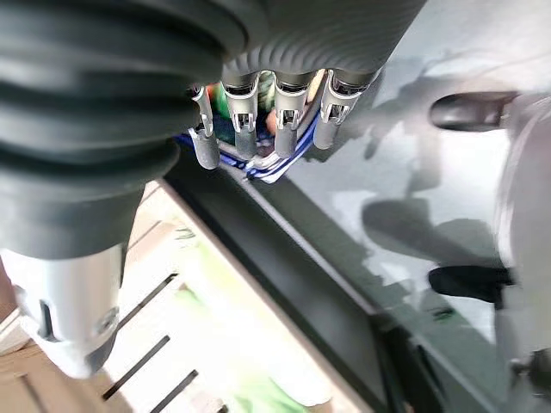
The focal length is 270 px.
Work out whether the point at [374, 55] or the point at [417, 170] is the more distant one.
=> the point at [417, 170]
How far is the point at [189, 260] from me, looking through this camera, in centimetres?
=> 47.2 cm
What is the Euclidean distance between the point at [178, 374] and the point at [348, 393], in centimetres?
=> 32.2 cm
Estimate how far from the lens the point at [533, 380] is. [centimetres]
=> 32.5 cm
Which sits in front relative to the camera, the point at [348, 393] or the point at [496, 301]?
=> the point at [348, 393]
